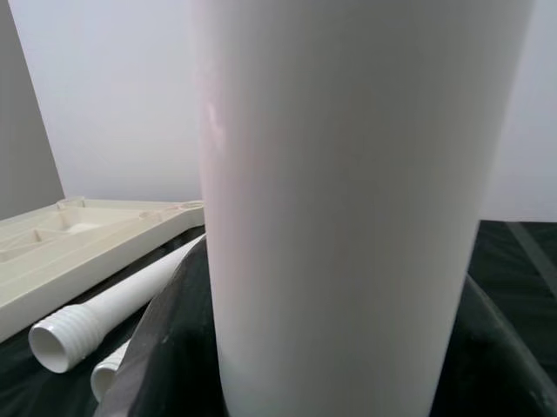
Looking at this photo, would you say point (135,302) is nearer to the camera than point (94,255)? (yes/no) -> Yes.
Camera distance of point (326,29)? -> 0.045 metres.
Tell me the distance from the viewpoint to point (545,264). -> 0.374 metres.
